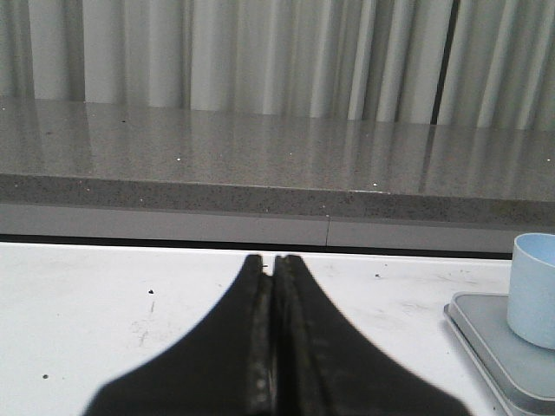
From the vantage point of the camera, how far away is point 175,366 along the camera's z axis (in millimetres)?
65

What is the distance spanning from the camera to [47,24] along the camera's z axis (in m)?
1.032

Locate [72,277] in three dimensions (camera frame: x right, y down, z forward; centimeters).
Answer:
(-23.8, 10.3, 49.7)

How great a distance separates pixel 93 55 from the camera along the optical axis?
3.467 ft

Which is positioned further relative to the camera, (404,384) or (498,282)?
(498,282)

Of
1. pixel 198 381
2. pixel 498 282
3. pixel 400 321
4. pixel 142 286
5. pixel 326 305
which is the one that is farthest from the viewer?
pixel 498 282

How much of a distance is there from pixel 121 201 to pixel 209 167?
13.2 centimetres

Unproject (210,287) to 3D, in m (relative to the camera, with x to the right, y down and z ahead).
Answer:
(-0.079, 0.115, 0.497)

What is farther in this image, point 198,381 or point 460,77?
point 460,77

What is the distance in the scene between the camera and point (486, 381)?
363 millimetres

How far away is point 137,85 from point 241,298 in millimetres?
1118

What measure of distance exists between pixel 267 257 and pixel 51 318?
25.8 cm

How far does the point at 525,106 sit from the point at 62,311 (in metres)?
1.223

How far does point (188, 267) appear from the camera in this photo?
537mm

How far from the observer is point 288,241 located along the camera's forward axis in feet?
1.969

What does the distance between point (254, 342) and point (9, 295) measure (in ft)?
1.575

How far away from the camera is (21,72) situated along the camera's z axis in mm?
1083

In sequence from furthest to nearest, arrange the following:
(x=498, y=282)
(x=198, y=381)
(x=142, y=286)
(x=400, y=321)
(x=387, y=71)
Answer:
1. (x=387, y=71)
2. (x=498, y=282)
3. (x=142, y=286)
4. (x=400, y=321)
5. (x=198, y=381)

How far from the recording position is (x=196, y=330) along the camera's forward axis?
0.256 feet

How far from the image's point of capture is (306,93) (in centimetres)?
116.3

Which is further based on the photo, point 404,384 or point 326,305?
point 326,305

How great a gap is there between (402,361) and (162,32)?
0.946 m

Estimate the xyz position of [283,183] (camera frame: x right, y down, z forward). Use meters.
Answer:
(0.007, -0.008, 0.581)
